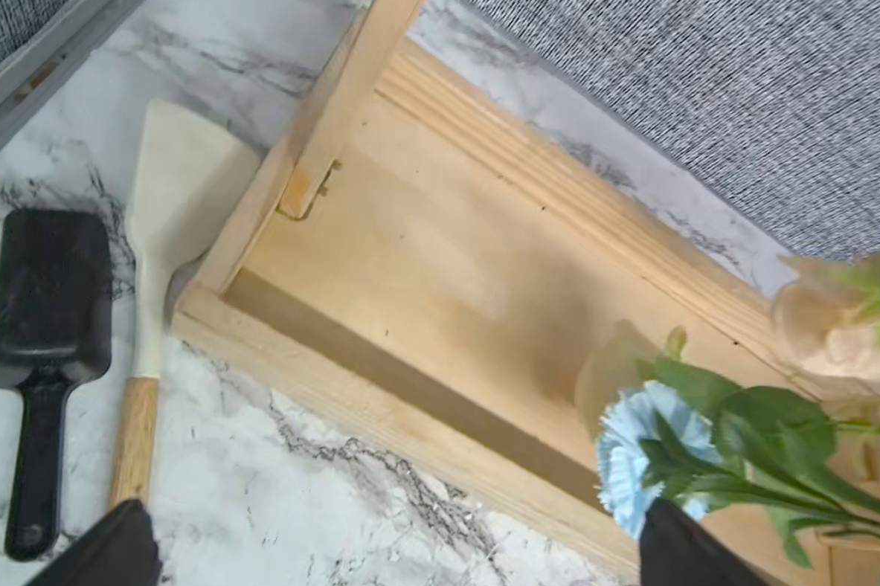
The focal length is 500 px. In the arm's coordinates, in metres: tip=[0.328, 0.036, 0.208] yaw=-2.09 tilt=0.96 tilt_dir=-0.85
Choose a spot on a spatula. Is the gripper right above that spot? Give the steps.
Spatula: pixel (166, 218)
Where the gripper would land: (231, 493)
Gap right in the picture ≈ -0.051 m
Gap up in the picture ≈ 0.126 m
Picture right, in the arm's axes = (cos(yaw), sin(yaw)) = (cos(-2.09), sin(-2.09)) = (-0.496, -0.868)
Picture up, in the arm's axes = (-sin(yaw), cos(yaw)) = (0.868, -0.496)
Move = gap right · picture right + gap up · picture up = -0.051 · (-0.496, -0.868) + 0.126 · (0.868, -0.496) = (0.135, -0.018) m
Target = tip + move = (0.328, 0.036) + (0.135, -0.018) = (0.463, 0.018) m
Distance to move = √(0.135² + (-0.018)²) = 0.136 m
Lined up (within 0.02 m)? 0.136 ≥ 0.02, so no
